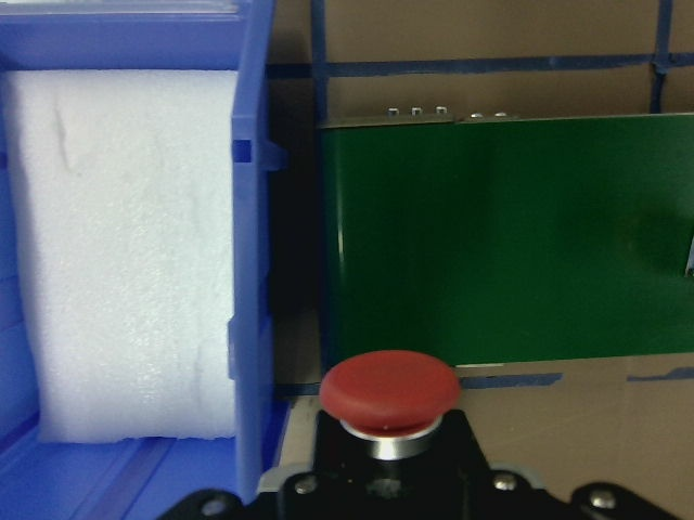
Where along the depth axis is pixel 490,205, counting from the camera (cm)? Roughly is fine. 30 cm
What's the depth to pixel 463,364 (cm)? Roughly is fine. 32 cm
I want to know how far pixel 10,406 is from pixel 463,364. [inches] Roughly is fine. 12 in
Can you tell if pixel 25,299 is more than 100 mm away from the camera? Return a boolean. true
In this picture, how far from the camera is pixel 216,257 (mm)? 345 mm
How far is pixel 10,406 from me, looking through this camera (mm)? 342 mm
